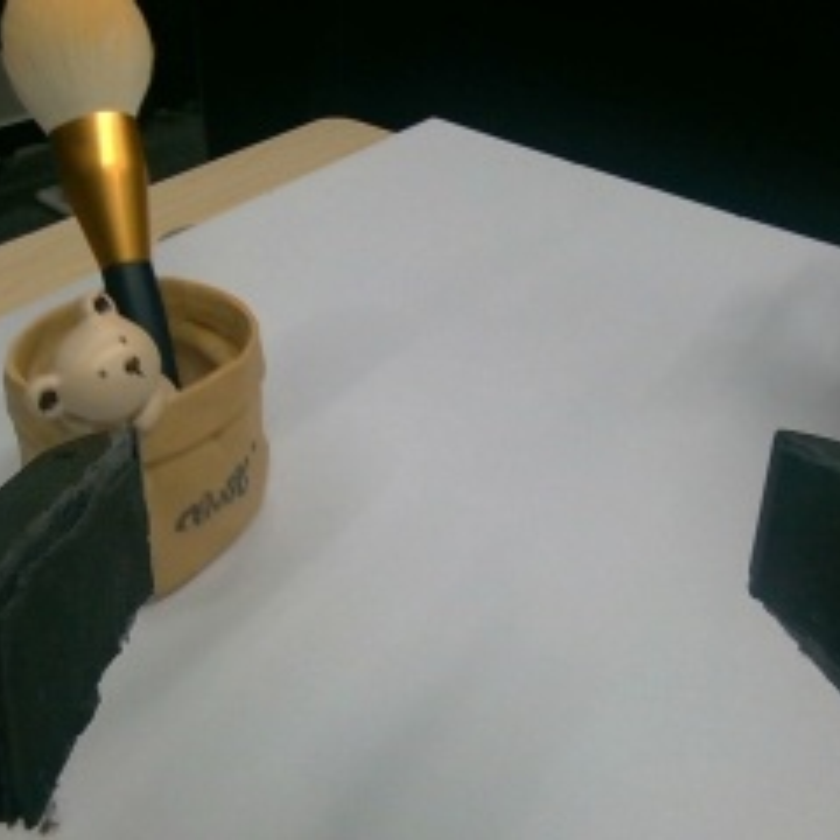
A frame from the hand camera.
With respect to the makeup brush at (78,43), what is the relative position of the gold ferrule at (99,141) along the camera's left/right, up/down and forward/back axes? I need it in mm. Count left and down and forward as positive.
(-4, +27, +7)
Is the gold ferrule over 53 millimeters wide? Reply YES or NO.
NO
